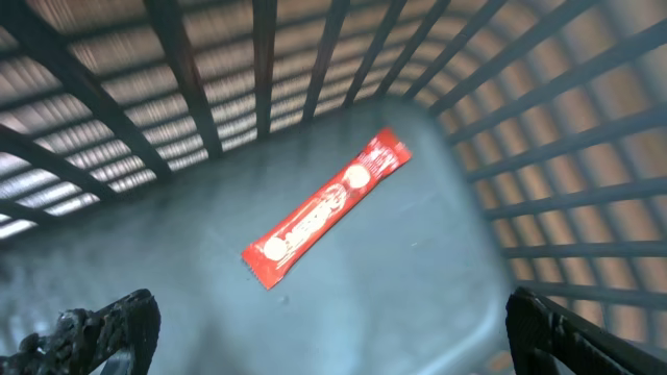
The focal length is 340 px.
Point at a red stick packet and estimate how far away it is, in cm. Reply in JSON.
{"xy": [276, 250], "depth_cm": 24.3}
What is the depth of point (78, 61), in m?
0.113
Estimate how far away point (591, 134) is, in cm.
18.7
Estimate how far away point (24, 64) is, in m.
0.105
